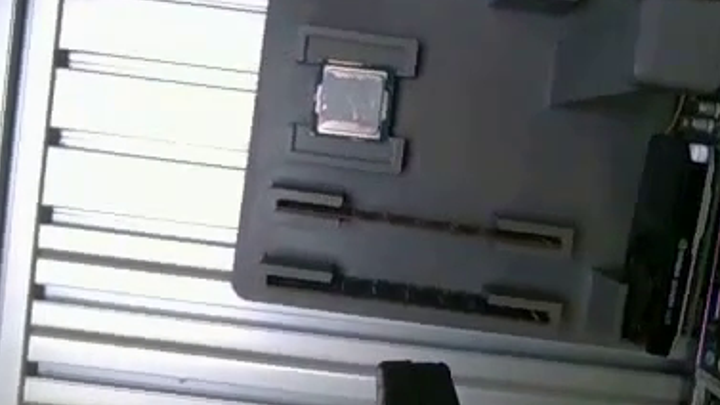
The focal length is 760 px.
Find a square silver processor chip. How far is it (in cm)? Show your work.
Pixel: (352, 94)
Opposite edges: (315, 98), (389, 106)
Span in the image = sqrt((389 - 315)**2 + (106 - 98)**2) = 74 px
Actual span ~ 3.5 cm
Depth = focal length * actual span / span in the image = 760 * 3.5 / 74 = 35.9 cm
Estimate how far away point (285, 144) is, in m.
0.361
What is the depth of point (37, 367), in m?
0.386
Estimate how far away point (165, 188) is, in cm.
37.8
